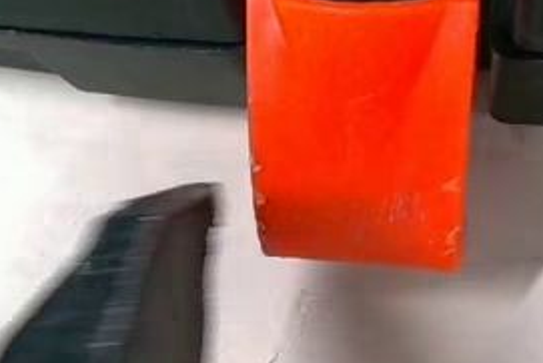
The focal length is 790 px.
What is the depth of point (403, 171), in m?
0.092
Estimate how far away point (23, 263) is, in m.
0.131
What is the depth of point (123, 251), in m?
0.078
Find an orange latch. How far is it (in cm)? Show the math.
Pixel: (361, 123)
Opposite edges: (248, 89), (474, 102)
Size in the image = √((474 - 248)² + (102 - 89)²) = 226 px
True size ≈ 2.5 cm
Depth = focal length · true size / size in the image = 790 · 2.5 / 226 = 8.7 cm
